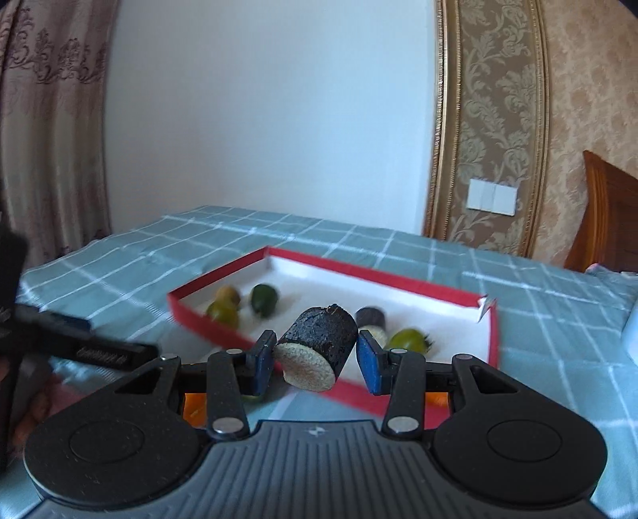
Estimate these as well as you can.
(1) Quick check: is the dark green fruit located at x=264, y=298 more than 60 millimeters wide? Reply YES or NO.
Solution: NO
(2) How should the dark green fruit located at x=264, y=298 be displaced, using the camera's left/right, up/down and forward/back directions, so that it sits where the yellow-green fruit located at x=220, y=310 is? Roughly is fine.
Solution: left by 36 millimeters / down by 8 millimeters / back by 42 millimeters
